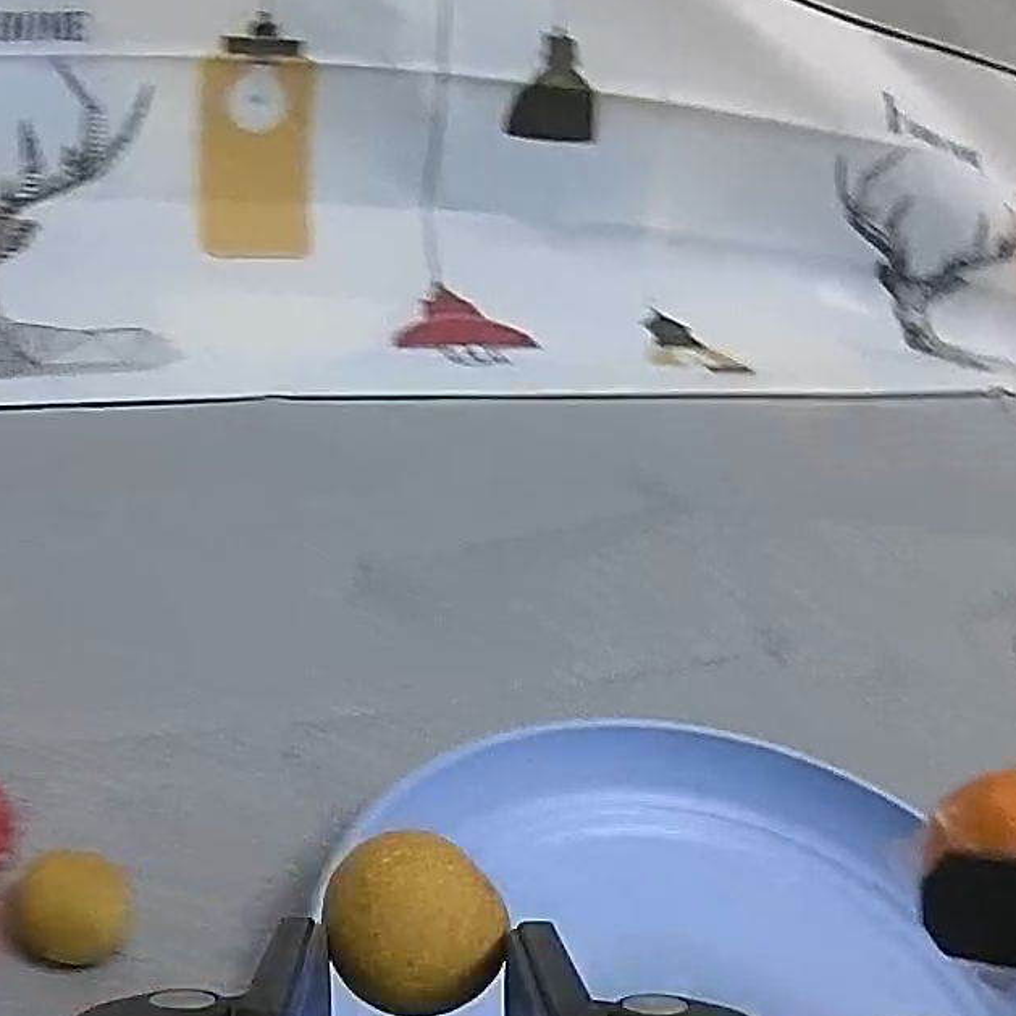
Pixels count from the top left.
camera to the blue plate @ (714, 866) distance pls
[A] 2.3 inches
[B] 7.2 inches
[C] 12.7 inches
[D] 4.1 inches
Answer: C
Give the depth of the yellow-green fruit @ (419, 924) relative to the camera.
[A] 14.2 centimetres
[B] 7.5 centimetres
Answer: A
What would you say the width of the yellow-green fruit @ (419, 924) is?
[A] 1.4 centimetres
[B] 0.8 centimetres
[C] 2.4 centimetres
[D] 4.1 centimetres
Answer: C
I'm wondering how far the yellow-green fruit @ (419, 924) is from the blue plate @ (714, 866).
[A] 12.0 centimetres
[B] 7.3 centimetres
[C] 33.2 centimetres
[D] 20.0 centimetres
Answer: D
